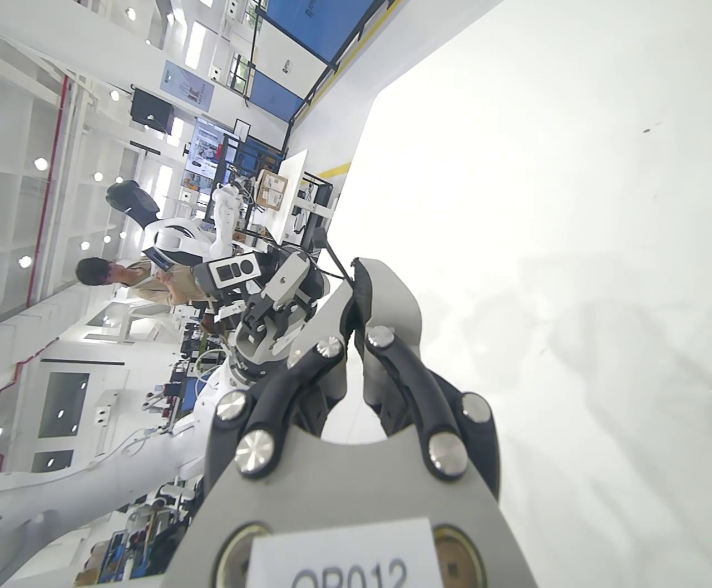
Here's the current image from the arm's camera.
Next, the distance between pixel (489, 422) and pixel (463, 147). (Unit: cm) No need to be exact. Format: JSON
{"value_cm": 36}
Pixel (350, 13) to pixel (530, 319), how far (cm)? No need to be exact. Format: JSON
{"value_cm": 355}
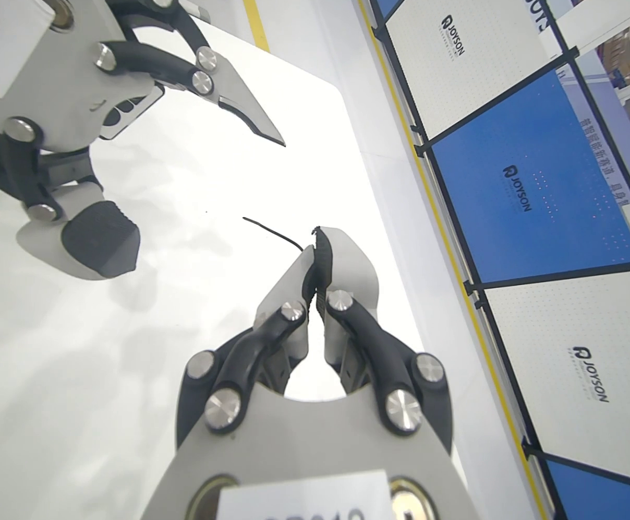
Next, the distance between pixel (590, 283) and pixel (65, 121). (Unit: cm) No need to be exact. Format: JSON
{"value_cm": 249}
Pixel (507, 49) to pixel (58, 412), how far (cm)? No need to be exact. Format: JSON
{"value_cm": 281}
